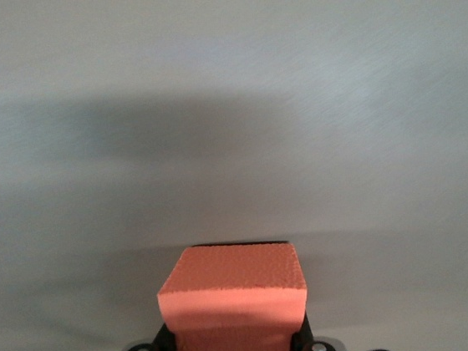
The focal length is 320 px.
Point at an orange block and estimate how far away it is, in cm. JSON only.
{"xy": [233, 300], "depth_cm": 12.1}
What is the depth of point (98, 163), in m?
0.17
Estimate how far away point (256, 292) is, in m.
0.12
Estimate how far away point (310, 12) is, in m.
0.15
